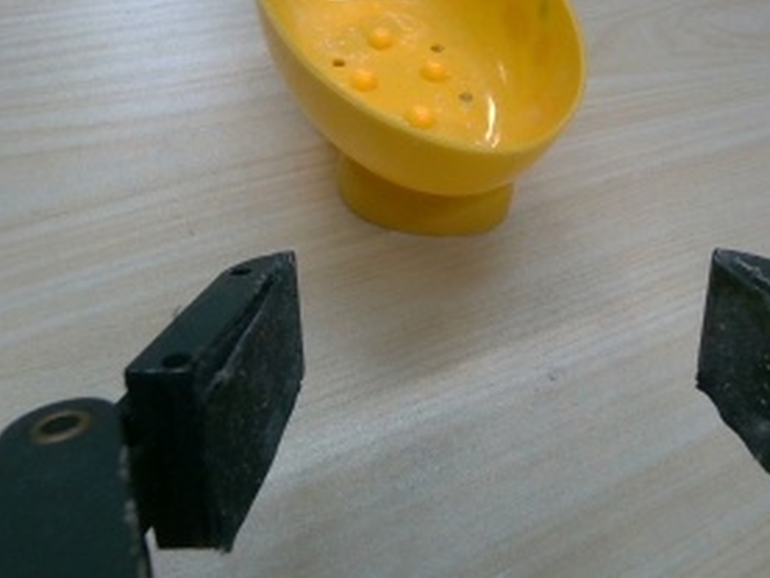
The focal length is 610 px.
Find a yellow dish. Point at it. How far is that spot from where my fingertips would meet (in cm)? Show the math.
Where the fingertips would meet: pixel (507, 284), depth ≈ 11.4 cm
Yellow dish: pixel (421, 29), depth ≈ 18.9 cm
Forward = object depth - fingertip depth = 18.9 - 11.4 = 7.5 cm
Right of the fingertips ≈ -2.1 cm
Down from the fingertips ≈ -7.5 cm
Straight-line distance = sqrt(forward^2 + right^2 + down^2) = sqrt(7.5^2 + (-2.1)^2 + (-7.5)^2) = 10.8 cm
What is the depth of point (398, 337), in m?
0.154
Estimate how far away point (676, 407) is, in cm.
15.6
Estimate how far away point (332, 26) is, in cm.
18.1
